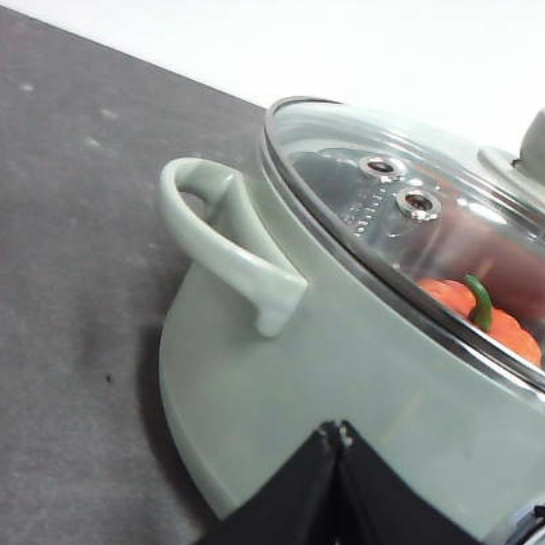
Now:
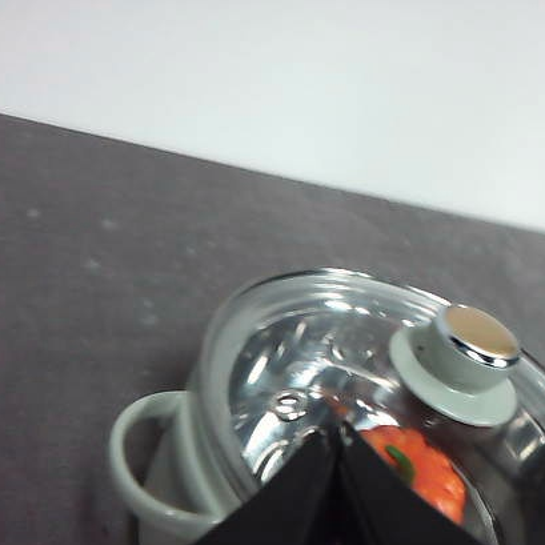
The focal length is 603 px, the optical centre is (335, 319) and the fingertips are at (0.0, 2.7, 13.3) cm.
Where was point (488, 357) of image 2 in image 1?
out of view
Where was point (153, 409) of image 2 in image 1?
[203, 180]
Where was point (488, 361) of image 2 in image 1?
out of view
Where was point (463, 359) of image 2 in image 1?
out of view
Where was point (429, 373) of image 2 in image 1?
[534, 181]
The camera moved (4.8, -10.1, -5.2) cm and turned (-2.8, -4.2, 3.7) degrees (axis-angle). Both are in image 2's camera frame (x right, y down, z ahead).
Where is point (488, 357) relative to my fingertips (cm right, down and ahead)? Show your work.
Same point in image 1: out of view, so can't triangulate
Depth ≈ 27.1 cm
Right of the camera = (x - centre x) * depth / focal length = (488 - 335) * 27.1 / 603 = 6.9 cm
Down from the camera = (y - centre y) * depth / focal length = (357 - 319) * 27.1 / 603 = 1.7 cm
From the fingertips = (right, down, depth) - fingertips = (6.9, 1.7, 27.1) - (0.0, 2.7, 13.3) = (6.9, -1.0, 13.8) cm
If I closed now, would that point be between the fingertips? no
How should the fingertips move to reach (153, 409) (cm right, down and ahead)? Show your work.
Same point in image 1: (203, 180)
Lens distortion: small
With the camera's turn undone = (203, 180) rotated by (2.8, 4.2, -3.7) degrees = (238, 158)
Parallax in y = 158 - 409 = -251 px
Pixels from centre = 158 - 319 = -161 px
Depth = (focal length * move down - pixels from centre * move ahead) / parallax = (603 * (-10.1) - (-161) * (-5.2)) / (-251) = (-6090.3 - 837.2) / (-251) = -6927.5 / (-251) = 27.6 cm
Right of the camera = (x - centre x) * depth / focal length = (153 - 335) * 27.6 / 603 = -8.3 cm
Down from the camera = (y - centre y) * depth / focal length = (409 - 319) * 27.6 / 603 = 4.1 cm
From the fingertips = (right, down, depth) - fingertips = (-8.3, 4.1, 27.6) - (0.0, 2.7, 13.3) = (-8.3, 1.4, 14.3) cm
If I closed now, would that point be between the fingertips? no
